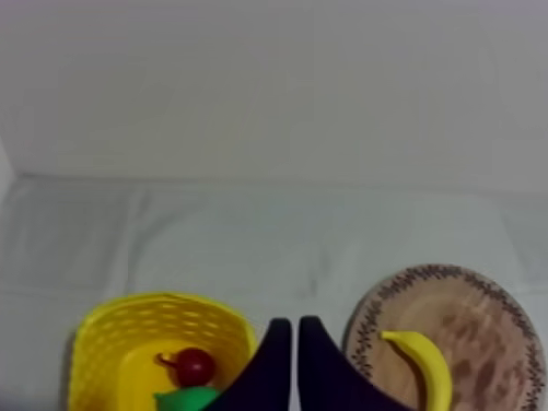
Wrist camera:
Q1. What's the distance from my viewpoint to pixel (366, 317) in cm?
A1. 56.6 centimetres

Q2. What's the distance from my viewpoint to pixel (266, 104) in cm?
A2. 60.2 centimetres

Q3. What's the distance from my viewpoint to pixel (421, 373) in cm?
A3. 52.4 centimetres

